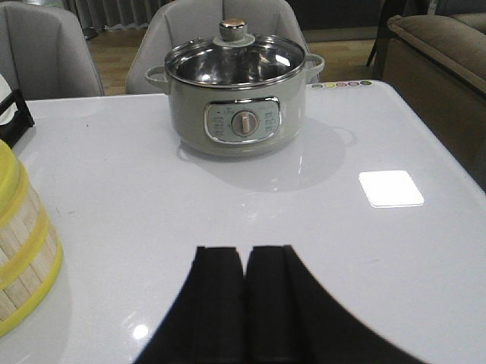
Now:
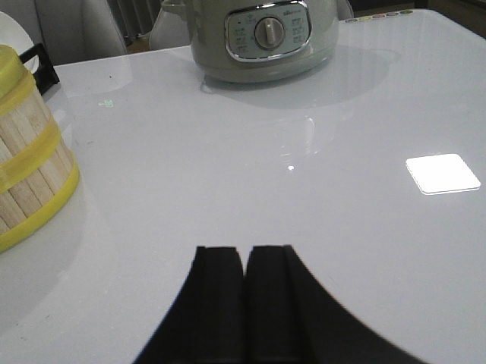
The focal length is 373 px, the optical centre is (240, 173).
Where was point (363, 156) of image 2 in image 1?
[319, 258]
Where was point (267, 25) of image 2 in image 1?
[243, 117]
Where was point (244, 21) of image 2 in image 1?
[222, 112]
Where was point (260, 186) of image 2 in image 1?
hidden
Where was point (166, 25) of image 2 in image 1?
[143, 68]
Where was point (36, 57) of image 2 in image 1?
[13, 104]
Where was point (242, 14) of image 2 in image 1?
[222, 106]
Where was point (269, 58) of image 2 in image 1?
[243, 142]
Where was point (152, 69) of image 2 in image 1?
[129, 120]
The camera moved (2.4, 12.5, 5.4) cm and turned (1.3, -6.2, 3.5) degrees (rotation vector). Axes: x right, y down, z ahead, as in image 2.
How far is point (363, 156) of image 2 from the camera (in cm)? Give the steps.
Same point in image 1: (319, 258)
Lens distortion: small
Without the rotation = (319, 258) rotated by (-1.3, 6.2, -3.5) degrees = (368, 263)
Disparity in y = 263 - 156 = 107 px
Pixels from centre = 263 - 173 = 90 px
Depth = (focal length * move down - pixels from centre * move ahead) / disparity = (373 * 12.5 - 90 * 5.4) / 107 = (4662.5 - 486) / 107 = 4176.5 / 107 = 39.0 cm
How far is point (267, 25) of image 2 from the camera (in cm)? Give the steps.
Same point in image 1: (243, 117)
Lens distortion: small
Without the rotation = (243, 117) rotated by (-1.3, 6.2, -3.5) degrees = (280, 124)
Disparity in y = 124 - 25 = 99 px
Pixels from centre = 124 - 173 = -49 px
Depth = (focal length * move down - pixels from centre * move ahead) / disparity = (373 * 12.5 - (-49) * 5.4) / 99 = (4662.5 - (-264.6)) / 99 = 4927.1 / 99 = 49.8 cm
